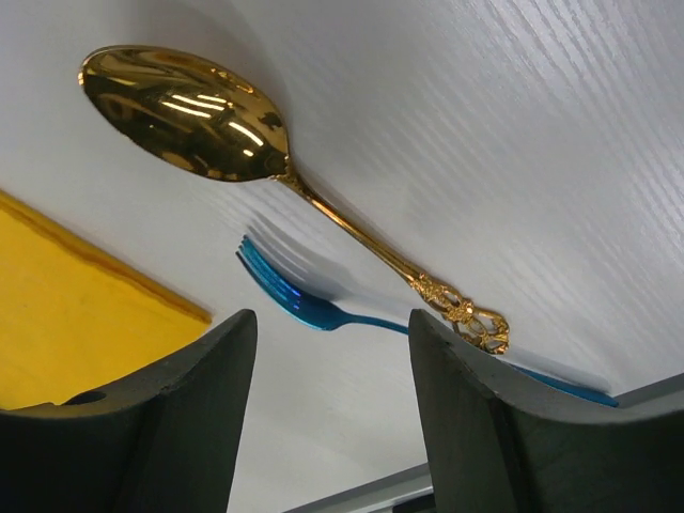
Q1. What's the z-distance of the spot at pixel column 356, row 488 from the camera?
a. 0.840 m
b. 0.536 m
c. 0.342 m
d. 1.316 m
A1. c

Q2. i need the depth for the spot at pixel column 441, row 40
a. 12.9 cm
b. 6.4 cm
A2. a

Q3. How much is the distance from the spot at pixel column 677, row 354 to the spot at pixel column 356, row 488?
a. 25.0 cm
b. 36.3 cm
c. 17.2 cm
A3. a

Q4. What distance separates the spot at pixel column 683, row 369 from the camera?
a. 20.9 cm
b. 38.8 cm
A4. a

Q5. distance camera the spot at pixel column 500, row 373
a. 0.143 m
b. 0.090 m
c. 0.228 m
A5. b

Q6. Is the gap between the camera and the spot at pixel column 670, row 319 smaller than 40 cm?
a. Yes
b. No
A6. a

